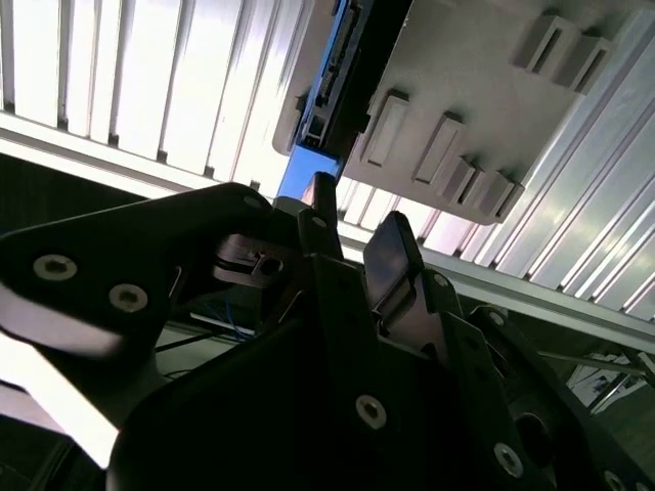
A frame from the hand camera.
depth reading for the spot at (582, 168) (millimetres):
340
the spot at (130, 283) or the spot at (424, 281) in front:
spot at (130, 283)
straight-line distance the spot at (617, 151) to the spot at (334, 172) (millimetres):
290
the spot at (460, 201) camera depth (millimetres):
328
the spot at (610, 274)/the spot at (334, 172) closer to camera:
spot at (334, 172)
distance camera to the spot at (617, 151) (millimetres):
333
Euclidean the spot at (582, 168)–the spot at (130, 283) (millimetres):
375
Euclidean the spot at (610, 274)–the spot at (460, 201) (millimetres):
196
